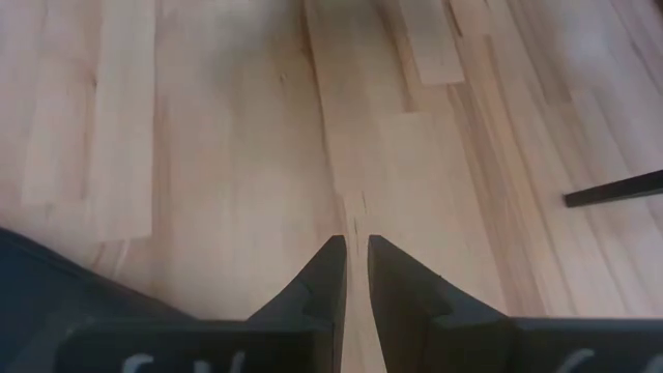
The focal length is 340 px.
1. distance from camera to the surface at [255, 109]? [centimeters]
28.2
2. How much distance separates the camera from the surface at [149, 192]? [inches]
10.0
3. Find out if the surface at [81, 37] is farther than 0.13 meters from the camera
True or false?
true
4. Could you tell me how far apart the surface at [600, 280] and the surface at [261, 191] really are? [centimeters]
26.7
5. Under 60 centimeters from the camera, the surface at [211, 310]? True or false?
true
